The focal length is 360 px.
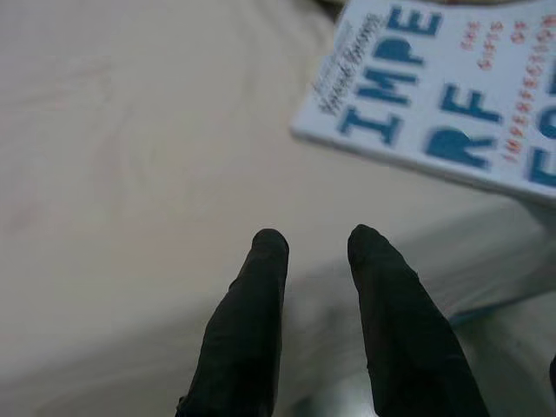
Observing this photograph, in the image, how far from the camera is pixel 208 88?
30.2cm

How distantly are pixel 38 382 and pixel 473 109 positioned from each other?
0.323m

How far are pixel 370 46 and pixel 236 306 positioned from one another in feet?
0.880

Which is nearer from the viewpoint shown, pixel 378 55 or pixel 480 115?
pixel 480 115

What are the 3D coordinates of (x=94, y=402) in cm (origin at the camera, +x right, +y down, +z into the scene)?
(-12.5, 12.9, 23.5)

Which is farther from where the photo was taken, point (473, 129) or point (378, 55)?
point (378, 55)

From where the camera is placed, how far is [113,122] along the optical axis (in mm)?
300

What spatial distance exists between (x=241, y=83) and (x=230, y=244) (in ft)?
0.479

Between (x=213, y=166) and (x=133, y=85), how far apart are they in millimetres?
136

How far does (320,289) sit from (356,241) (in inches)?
5.18

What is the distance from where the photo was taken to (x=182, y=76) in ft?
1.038

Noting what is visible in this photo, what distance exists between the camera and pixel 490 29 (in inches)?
10.47

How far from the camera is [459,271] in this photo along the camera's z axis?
0.240 meters

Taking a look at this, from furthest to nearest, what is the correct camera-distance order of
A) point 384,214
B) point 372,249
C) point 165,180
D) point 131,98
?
point 131,98
point 165,180
point 384,214
point 372,249

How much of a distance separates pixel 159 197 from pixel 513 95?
0.251 m

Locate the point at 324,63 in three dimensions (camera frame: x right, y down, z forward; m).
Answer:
(0.035, -0.117, 0.286)

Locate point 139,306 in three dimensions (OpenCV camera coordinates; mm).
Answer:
(-87, 60, 217)

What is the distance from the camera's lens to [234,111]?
0.281m

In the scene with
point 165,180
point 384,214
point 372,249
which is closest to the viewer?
point 372,249

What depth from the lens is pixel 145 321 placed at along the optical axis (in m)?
0.215

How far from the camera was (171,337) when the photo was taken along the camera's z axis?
0.716ft

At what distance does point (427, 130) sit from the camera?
0.231m

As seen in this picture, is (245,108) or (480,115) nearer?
(480,115)
